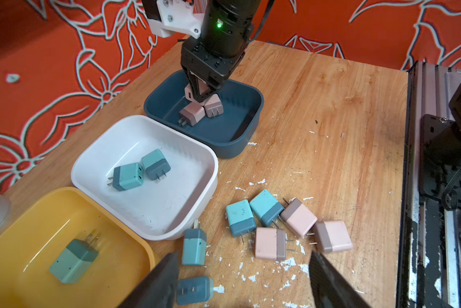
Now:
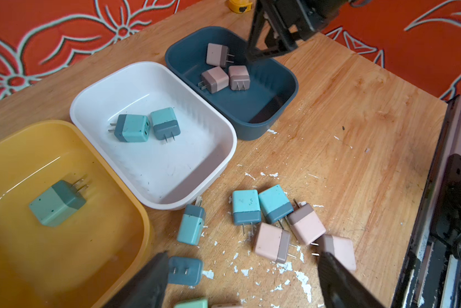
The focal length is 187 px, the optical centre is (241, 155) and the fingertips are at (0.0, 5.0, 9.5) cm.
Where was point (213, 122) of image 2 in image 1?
[196, 150]
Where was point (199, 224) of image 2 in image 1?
[199, 244]
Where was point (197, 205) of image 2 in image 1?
[196, 228]
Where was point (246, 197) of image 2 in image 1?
[238, 208]
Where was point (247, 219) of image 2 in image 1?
[243, 228]
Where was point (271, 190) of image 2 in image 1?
[259, 196]
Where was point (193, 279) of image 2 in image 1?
[202, 295]
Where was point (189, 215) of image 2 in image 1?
[189, 239]
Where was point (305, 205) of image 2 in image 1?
[293, 200]
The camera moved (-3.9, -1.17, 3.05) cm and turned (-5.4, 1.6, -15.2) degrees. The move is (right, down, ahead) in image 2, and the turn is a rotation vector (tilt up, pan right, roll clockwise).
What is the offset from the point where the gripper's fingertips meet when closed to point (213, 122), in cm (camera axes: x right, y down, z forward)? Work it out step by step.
Same point in image 1: (196, 150)
Lens distortion: small
With the camera's turn undone = (196, 150) rotated by (5.4, -1.6, 15.2) degrees = (195, 120)
Disparity in x = 195 - 213 = -18 px
Pixels from centre = 195 - 241 = -46 px
Depth = (focal length * move right - pixels from centre * move ahead) / disparity = (187 * (-3.9) - (-46) * 3.05) / (-18) = (-729.3 - (-140.3)) / (-18) = -589 / (-18) = 32.7 cm
Right of the camera: about -4.9 cm
Down from the camera: about -5.5 cm
From the fingertips = (right, down, depth) - fingertips = (-4.9, -5.5, 32.7) - (0.0, 5.0, 9.5) = (-4.9, -10.5, 23.2) cm
Is that point where the fingertips would close? no
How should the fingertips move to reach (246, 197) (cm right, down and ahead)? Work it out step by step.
Same point in image 1: (238, 208)
Lens distortion: small
With the camera's turn undone = (238, 208) rotated by (5.4, -1.6, 15.2) degrees = (222, 186)
Disparity in x = 222 - 246 = -24 px
Pixels from centre = 222 - 241 = -19 px
Depth = (focal length * move right - pixels from centre * move ahead) / disparity = (187 * (-3.9) - (-19) * 3.05) / (-24) = (-729.3 - (-57.95)) / (-24) = -671.35 / (-24) = 28.0 cm
Right of the camera: about 0.7 cm
Down from the camera: about 5.9 cm
From the fingertips = (right, down, depth) - fingertips = (0.7, 5.9, 28.0) - (0.0, 5.0, 9.5) = (0.7, 0.9, 18.5) cm
Is that point where the fingertips would close? no
